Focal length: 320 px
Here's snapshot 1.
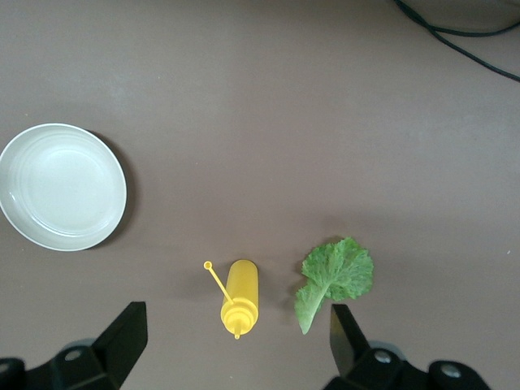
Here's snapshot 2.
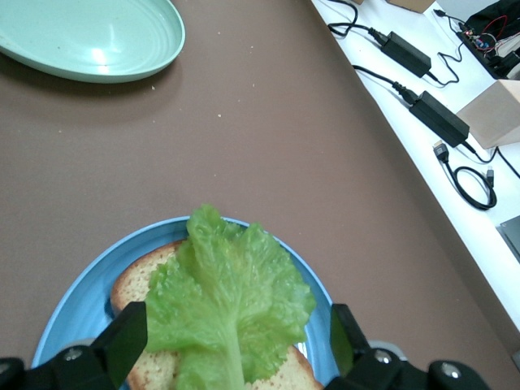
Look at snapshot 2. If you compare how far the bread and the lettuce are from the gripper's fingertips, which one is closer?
lettuce
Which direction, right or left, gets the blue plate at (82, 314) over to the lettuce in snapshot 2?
right
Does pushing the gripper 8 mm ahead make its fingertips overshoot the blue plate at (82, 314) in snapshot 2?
No.
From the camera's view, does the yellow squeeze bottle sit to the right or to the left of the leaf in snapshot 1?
left
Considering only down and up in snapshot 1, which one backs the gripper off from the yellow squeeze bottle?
up
